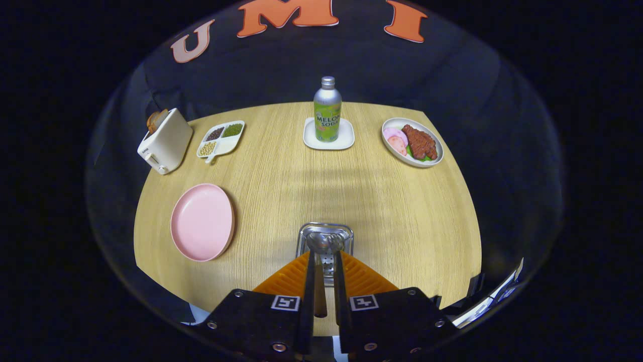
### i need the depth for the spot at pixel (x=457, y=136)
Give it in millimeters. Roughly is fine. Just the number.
671

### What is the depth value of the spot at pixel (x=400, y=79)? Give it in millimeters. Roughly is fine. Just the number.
474

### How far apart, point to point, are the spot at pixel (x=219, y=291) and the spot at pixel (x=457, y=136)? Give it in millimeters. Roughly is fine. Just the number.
1227

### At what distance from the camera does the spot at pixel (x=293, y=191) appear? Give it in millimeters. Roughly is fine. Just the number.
347

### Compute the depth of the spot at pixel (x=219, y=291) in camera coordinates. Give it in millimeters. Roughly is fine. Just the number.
225

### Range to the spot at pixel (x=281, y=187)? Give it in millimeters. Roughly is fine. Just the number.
351

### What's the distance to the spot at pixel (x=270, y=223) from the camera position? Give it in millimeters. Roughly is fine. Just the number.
309

